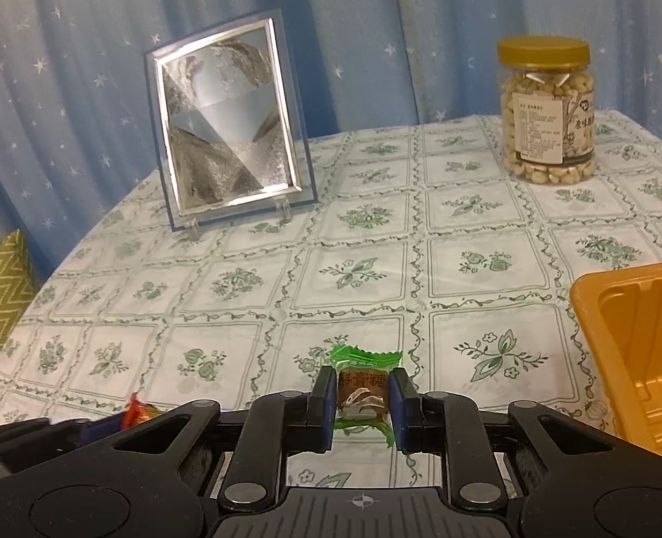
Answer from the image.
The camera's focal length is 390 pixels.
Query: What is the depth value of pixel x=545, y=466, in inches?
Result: About 2.3 inches.
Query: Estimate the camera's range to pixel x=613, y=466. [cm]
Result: About 5.2 centimetres.
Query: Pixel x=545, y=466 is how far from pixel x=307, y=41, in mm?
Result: About 642 millimetres.
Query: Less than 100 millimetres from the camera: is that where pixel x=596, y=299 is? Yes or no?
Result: No.
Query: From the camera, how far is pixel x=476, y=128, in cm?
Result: About 50.0 centimetres.
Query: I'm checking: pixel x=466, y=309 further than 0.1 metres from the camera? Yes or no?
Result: Yes.
